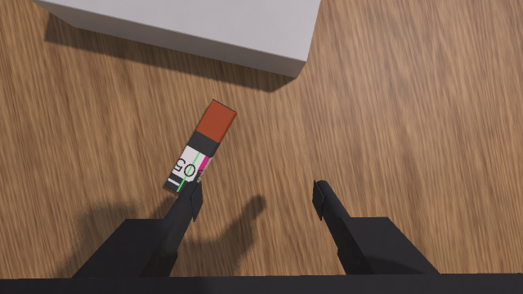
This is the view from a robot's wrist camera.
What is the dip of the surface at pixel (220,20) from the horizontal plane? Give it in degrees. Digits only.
0
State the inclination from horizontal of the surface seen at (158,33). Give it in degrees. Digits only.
90
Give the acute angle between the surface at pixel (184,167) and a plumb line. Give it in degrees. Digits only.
90
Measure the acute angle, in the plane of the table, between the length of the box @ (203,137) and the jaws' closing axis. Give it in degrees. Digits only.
60
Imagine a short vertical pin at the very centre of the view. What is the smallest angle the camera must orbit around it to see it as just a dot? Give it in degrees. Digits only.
2
